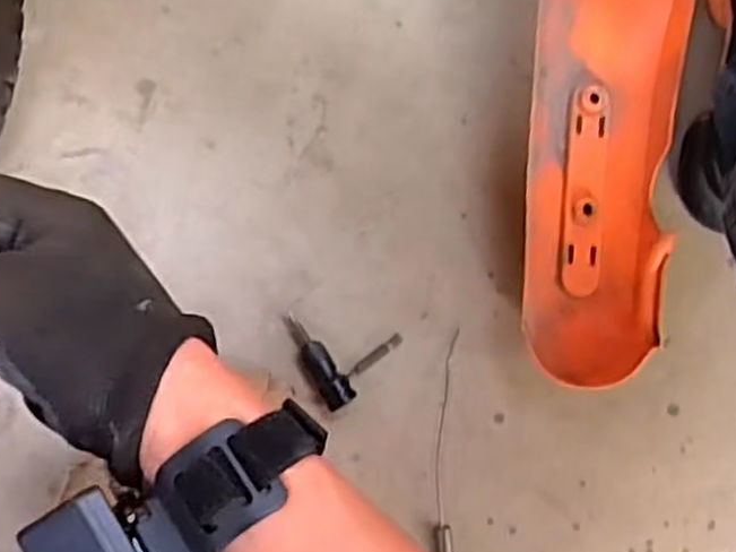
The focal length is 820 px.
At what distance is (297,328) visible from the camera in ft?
1.894

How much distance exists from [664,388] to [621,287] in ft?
0.291

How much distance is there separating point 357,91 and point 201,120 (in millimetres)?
111

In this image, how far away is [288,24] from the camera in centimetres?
58.7

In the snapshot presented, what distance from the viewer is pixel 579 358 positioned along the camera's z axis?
0.589 metres

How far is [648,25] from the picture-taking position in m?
0.560

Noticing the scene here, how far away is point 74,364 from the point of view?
11.24 inches

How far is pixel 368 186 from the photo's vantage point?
59.2 centimetres

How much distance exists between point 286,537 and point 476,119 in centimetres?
39.4

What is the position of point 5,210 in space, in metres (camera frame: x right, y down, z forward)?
(-0.135, -0.024, 0.316)

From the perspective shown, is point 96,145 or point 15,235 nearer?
point 15,235

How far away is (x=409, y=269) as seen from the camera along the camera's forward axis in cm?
59.2

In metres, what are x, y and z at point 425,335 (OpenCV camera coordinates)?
(0.042, 0.043, 0.590)

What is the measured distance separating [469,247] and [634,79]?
0.552 feet

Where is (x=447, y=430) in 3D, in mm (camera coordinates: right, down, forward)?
(58, 112, 588)

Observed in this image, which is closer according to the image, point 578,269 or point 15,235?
point 15,235

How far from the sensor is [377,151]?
592 millimetres

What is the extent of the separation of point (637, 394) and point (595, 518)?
0.325 ft

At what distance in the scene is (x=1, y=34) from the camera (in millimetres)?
512

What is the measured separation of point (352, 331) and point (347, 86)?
0.576ft

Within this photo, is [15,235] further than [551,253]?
No
